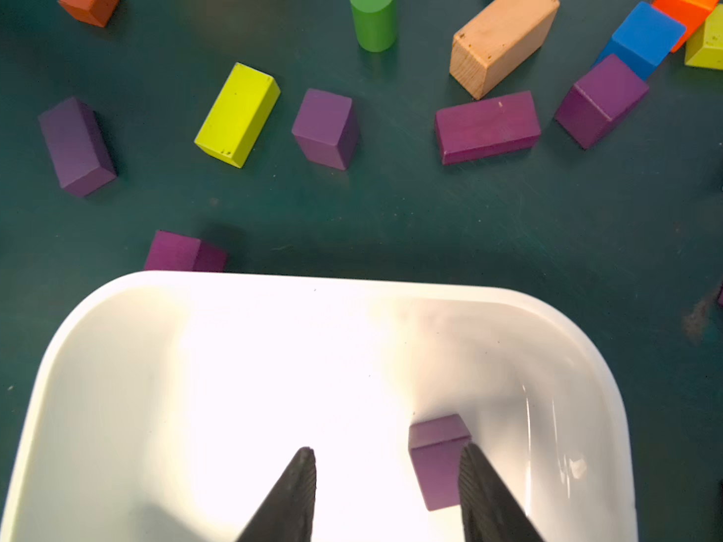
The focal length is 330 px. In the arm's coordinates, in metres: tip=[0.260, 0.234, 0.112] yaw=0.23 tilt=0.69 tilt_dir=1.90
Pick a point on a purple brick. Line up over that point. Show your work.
Purple brick: at (437, 462)
Going straight down, the gripper lands at: (395, 418)
Gap right in the image ≈ 0.020 m
Gap up in the image ≈ -0.014 m
Image right, in the arm's axes = (cos(yaw), sin(yaw)) = (cos(0.23), sin(0.23)) = (0.974, 0.228)
Image up, in the arm's axes = (-sin(yaw), cos(yaw)) = (-0.228, 0.974)
Move = gap right × image right + gap up × image up = 0.020 × (0.974, 0.228) + (-0.014) × (-0.228, 0.974) = (0.023, -0.009) m
Target = tip + move = (0.260, 0.234) + (0.023, -0.009) = (0.283, 0.225) m
Distance to move = √(0.023² + (-0.009)²) = 0.025 m
Already lined up (within 0.02 m)? 0.025 ≥ 0.02, so no
